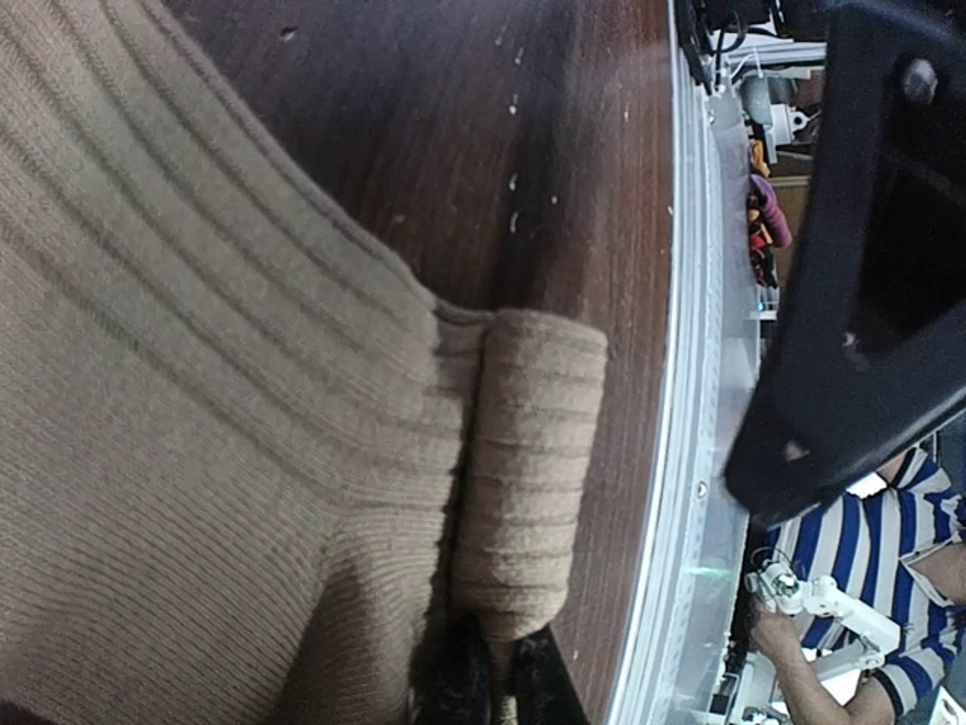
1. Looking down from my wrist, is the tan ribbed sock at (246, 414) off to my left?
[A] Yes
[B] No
A
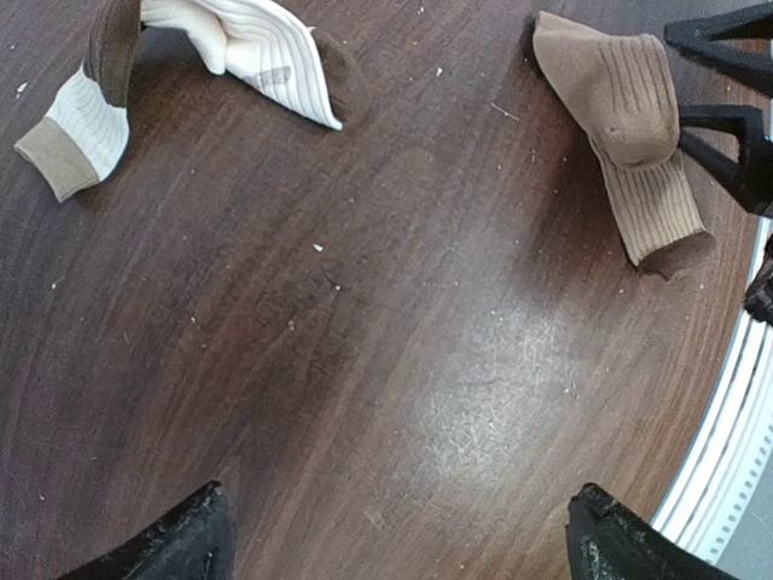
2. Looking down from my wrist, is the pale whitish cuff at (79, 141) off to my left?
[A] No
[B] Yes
B
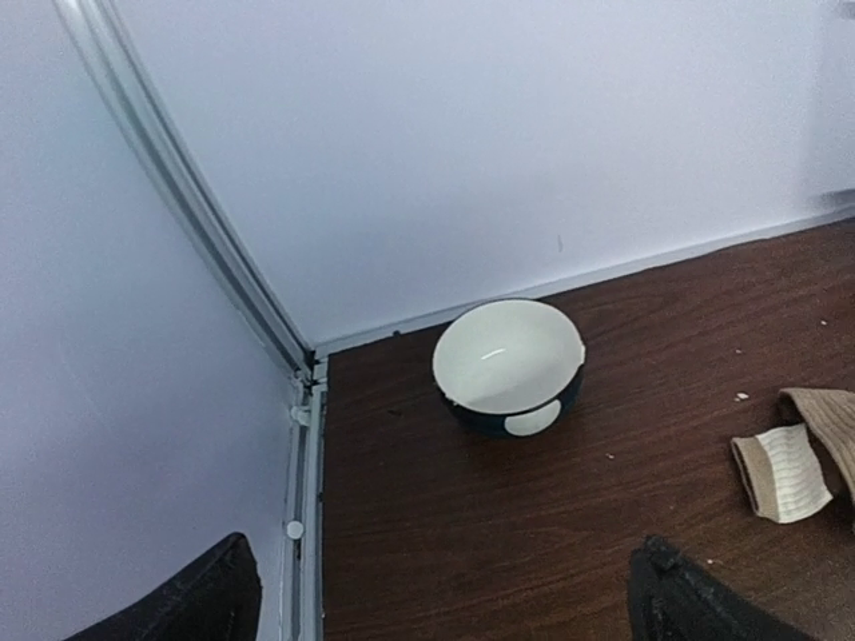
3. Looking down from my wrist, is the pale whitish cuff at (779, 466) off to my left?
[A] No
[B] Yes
A
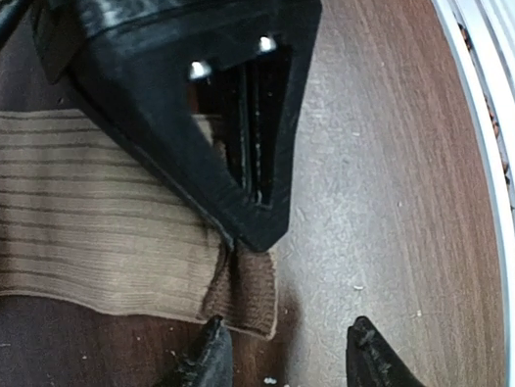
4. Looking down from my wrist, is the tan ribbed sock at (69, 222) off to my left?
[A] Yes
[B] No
A
